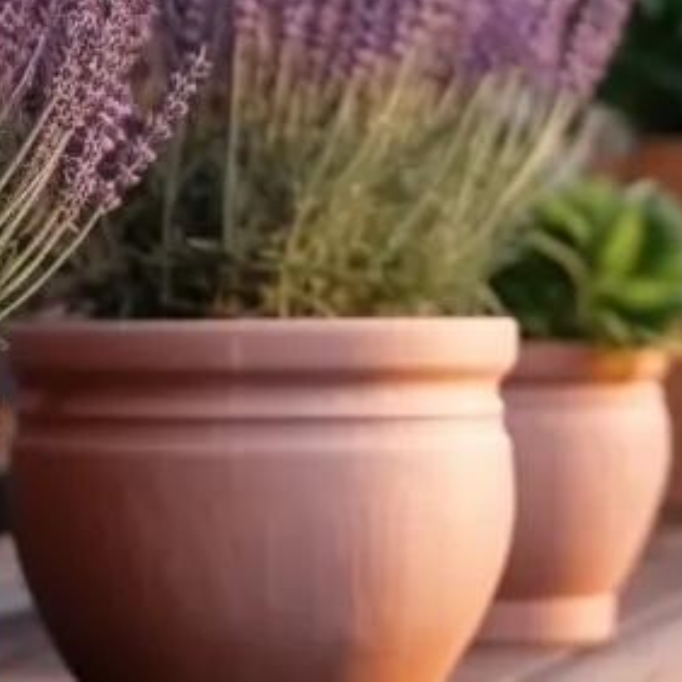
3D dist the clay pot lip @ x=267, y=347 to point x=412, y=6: 0.27 m
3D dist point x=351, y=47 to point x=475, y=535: 0.28 m
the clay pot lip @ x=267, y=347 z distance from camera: 2.40 m
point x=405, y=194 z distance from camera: 2.57 m
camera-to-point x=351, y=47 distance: 2.55 m
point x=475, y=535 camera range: 2.45 m
